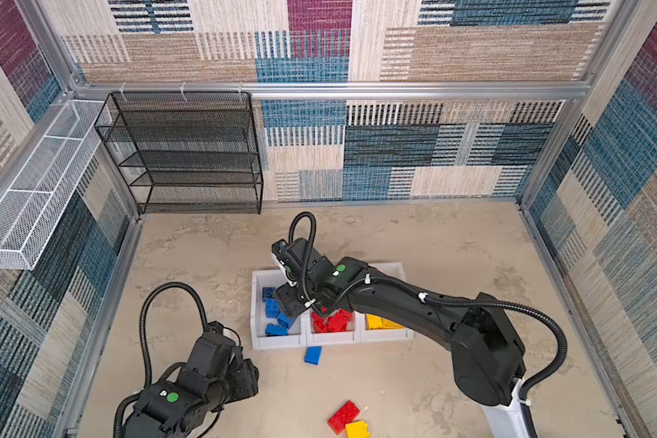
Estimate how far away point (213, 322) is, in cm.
76.8
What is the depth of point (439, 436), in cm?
82.1
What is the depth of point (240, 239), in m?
1.16
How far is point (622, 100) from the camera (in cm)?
86.8
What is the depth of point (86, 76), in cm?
93.9
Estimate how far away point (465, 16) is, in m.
0.85
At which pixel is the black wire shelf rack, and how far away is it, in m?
(178, 152), 1.114 m
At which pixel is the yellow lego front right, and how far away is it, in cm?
(358, 430), 80.6 cm
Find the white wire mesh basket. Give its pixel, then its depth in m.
(16, 233), 0.928 m
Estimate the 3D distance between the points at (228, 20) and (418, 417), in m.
0.91
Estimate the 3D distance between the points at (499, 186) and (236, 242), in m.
0.80
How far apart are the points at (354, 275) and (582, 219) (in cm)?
71.2
